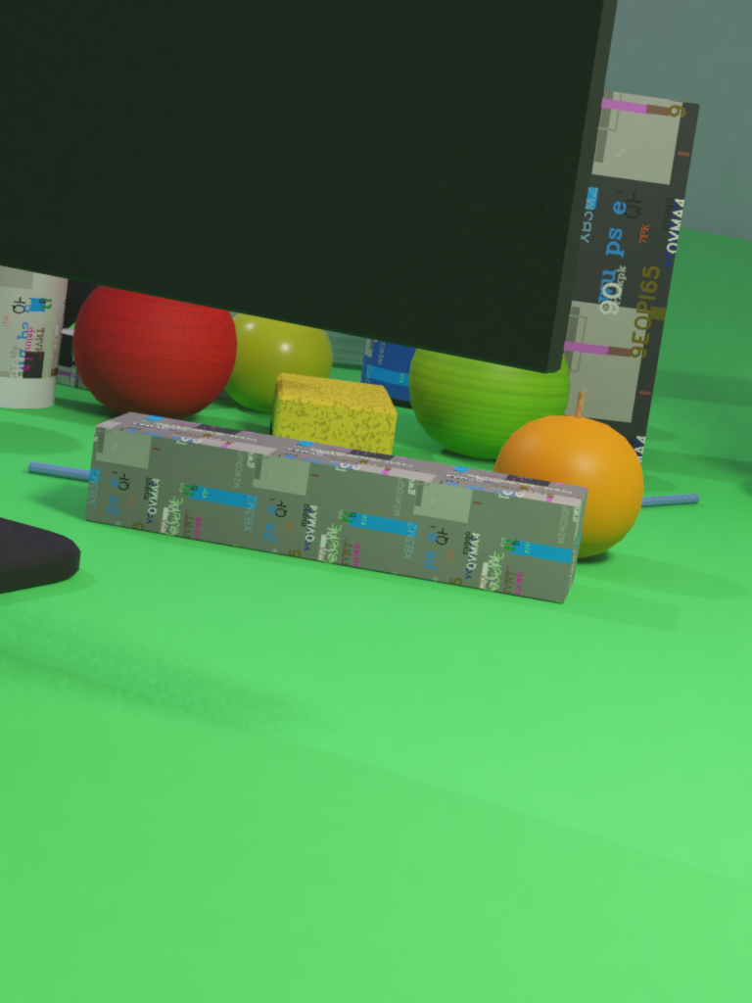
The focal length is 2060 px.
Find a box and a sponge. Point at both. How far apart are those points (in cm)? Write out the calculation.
Box: at (337, 505), depth ≈ 75.2 cm
Sponge: at (334, 412), depth ≈ 96.4 cm
Difference in the image plane ≈ 4.3 cm
Depth difference = 96.4 - 75.2 = 21.2 cm
Straight-line distance = √(difference in the image plane² + depth difference²) = √(4.3² + 21.2²) = 21.6 cm
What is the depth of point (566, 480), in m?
0.798
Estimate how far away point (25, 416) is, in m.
0.987
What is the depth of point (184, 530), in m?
0.764
